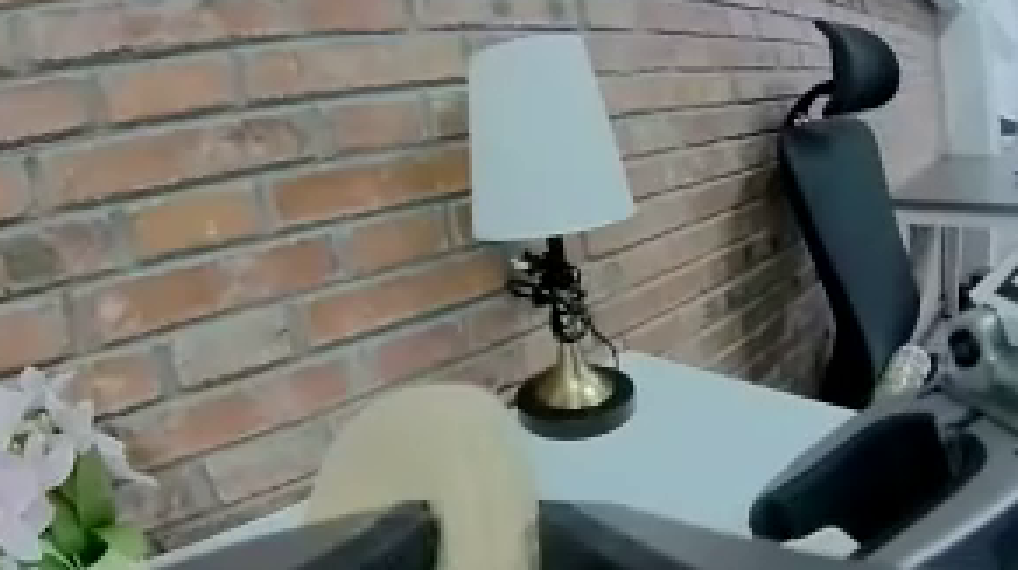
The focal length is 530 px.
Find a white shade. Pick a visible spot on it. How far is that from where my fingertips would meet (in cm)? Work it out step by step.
Where the fingertips would meet: at (500, 488), depth ≈ 11.0 cm
White shade: at (547, 166), depth ≈ 45.4 cm
Ahead = object depth - fingertip depth = 45.4 - 11.0 = 34.4 cm
Right of the fingertips ≈ 6.4 cm
Down from the fingertips ≈ -12.3 cm
Distance = √(ahead² + right² + down²) = √(34.4² + 6.4² + (-12.3)²) = 37.1 cm
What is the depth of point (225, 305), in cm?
44.3
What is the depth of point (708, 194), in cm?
81.1
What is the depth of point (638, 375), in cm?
61.1
